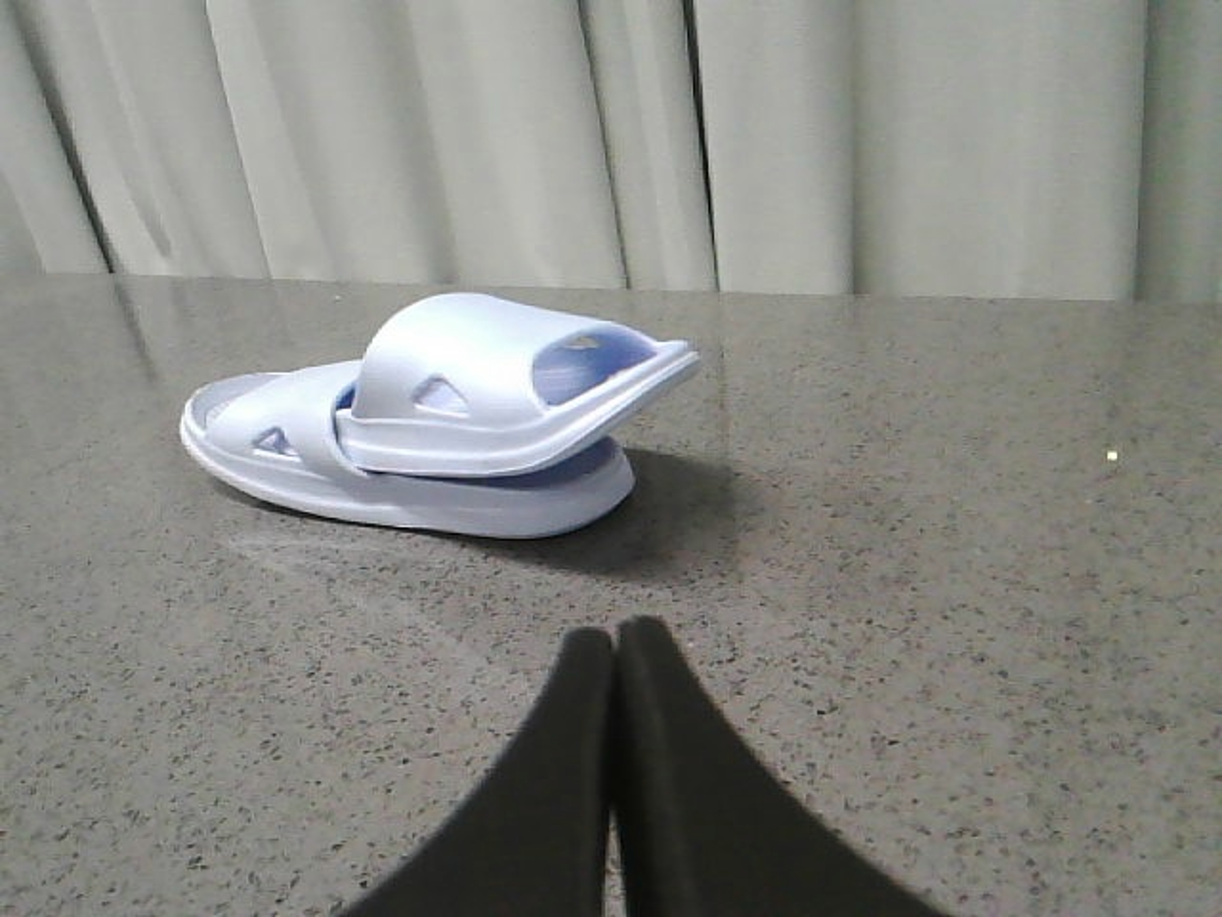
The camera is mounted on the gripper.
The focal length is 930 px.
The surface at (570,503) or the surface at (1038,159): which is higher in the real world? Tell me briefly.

Of the surface at (570,503) and the surface at (1038,159), the surface at (1038,159) is higher.

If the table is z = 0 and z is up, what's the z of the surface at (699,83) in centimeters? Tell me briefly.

Relative to the table, the height of the surface at (699,83) is 14.0 centimeters.

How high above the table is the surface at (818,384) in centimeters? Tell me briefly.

Relative to the table, the height of the surface at (818,384) is 0.0 centimeters.

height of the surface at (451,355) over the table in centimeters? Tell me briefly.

The surface at (451,355) is 8.8 centimeters above the table.

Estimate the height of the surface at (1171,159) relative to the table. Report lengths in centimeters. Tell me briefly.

Measured up from the table, the surface at (1171,159) is at 7.7 centimeters.

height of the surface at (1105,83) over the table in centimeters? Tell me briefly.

The surface at (1105,83) is 12.3 centimeters above the table.

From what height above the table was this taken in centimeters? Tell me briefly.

The lens's height over the table is 20.7 centimeters.

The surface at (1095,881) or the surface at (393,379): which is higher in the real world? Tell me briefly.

The one that's higher is the surface at (393,379).

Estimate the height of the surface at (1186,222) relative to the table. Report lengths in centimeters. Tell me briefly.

Relative to the table, the height of the surface at (1186,222) is 4.2 centimeters.

